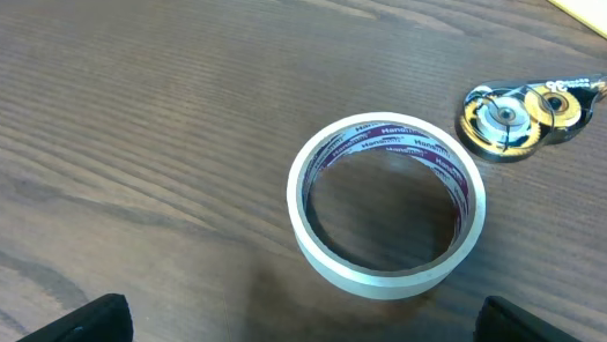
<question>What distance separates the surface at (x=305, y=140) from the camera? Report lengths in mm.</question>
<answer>That's 221 mm.</answer>
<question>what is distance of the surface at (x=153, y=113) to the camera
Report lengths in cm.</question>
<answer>Looks like 24.1 cm.</answer>
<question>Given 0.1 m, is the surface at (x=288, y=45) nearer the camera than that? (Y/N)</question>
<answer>N.</answer>
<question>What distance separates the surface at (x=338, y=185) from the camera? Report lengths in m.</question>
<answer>Its depth is about 0.204 m.</answer>
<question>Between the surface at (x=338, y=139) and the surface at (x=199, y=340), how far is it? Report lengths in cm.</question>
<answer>I'd say 11.8 cm.</answer>
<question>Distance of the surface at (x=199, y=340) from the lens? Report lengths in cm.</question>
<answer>Its depth is about 16.9 cm.</answer>
